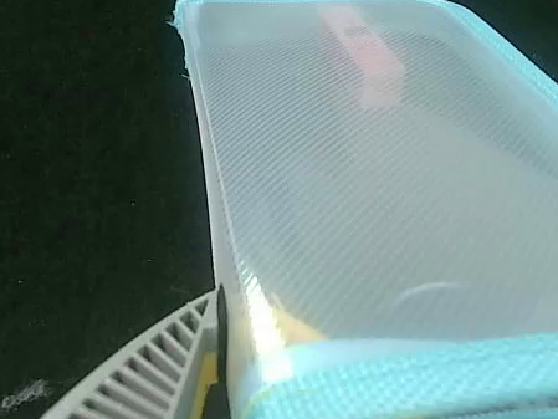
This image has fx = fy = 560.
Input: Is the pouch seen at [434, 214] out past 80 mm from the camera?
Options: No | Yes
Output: Yes
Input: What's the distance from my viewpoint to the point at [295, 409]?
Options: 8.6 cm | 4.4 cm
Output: 8.6 cm
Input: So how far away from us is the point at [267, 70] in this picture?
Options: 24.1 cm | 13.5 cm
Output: 24.1 cm
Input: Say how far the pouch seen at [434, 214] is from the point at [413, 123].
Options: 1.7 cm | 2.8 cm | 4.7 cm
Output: 4.7 cm
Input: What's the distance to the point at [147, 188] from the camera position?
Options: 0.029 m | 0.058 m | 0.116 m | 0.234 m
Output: 0.234 m
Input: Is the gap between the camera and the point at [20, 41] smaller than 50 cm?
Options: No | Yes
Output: Yes
